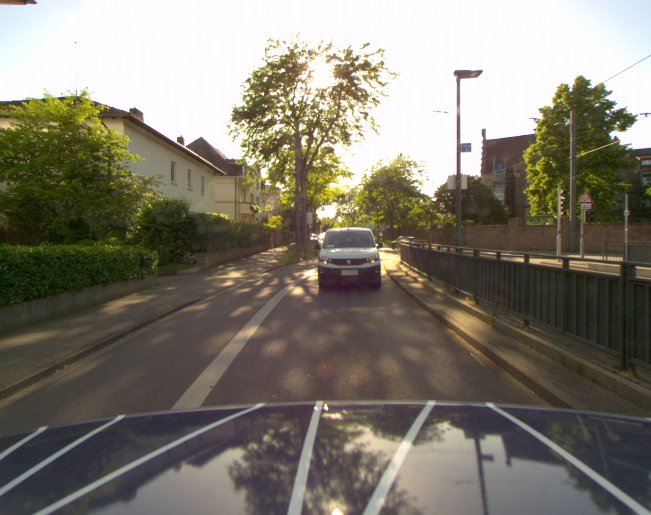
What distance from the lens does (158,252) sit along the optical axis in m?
13.3

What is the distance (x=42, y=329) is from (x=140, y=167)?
1397cm

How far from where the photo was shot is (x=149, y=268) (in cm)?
909

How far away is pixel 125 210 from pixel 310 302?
1006 centimetres

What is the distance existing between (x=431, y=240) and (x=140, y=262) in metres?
38.2

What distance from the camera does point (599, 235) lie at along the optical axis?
2367 centimetres

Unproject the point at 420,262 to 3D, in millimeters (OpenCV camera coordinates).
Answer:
(2768, 118, 9779)

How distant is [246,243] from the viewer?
807 inches

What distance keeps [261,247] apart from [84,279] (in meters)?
19.3

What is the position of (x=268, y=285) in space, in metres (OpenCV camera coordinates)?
(-1.92, 0.93, 11.17)

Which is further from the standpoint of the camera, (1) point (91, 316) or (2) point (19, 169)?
(2) point (19, 169)

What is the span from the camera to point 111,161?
15.6 meters

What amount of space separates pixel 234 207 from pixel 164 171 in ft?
59.4

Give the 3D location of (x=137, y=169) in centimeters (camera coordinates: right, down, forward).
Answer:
(-987, -464, 1692)

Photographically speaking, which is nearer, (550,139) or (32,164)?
(32,164)

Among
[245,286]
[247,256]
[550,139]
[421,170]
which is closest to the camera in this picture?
[245,286]

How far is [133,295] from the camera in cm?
836

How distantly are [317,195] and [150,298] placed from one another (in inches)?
1428

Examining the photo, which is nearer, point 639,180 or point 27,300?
point 27,300

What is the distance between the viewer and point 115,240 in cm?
1314

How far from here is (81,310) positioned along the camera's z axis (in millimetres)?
6568

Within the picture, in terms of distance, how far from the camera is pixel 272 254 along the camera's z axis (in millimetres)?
24085

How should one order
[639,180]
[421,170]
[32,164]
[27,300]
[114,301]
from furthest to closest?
[639,180], [421,170], [32,164], [114,301], [27,300]
